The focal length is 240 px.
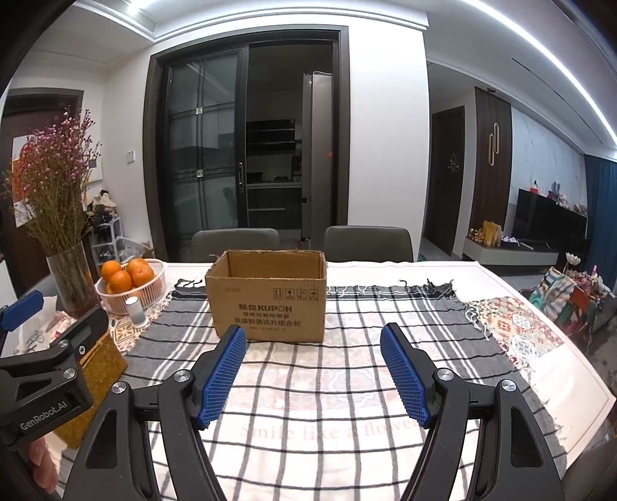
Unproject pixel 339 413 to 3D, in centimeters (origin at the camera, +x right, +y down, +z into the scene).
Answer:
(4.4, 23.2, 32.0)

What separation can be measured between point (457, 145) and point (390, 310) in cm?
307.7

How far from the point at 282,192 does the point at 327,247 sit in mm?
2763

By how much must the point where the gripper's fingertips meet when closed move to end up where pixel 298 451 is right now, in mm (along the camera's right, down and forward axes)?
(-20, 223, 128)

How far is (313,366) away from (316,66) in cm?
350.4

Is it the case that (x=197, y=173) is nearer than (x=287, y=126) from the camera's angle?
Yes

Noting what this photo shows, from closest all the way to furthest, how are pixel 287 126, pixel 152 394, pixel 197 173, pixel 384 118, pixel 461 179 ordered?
pixel 152 394 → pixel 384 118 → pixel 197 173 → pixel 461 179 → pixel 287 126

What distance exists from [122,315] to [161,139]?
1570mm

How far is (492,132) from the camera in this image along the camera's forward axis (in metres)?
1.890

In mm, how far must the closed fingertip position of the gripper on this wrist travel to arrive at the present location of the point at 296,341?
362

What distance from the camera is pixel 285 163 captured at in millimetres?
3564

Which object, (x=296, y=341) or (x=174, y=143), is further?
(x=174, y=143)

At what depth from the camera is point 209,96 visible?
1311 millimetres

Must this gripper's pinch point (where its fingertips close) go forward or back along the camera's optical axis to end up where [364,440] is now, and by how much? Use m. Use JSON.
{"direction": "forward", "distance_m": 0.142}

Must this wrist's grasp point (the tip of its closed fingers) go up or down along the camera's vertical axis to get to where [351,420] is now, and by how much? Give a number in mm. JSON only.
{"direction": "down", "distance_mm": 201}

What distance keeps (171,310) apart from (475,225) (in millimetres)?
3061

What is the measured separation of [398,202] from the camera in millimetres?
1578

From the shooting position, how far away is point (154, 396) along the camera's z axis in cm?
6.4

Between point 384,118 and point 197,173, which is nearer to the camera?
point 384,118

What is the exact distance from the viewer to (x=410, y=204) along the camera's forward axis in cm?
158.3

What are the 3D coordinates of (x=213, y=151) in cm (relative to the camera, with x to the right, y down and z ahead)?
(-72.3, -83.5, 149.3)

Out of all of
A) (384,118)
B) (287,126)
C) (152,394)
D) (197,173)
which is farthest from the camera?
(287,126)

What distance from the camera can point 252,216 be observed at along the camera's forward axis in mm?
3522

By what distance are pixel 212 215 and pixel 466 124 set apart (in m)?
3.074

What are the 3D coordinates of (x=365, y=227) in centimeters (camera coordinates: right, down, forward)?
(21.4, -15.3, 92.7)

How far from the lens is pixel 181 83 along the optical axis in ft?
4.036

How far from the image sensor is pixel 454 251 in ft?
9.200
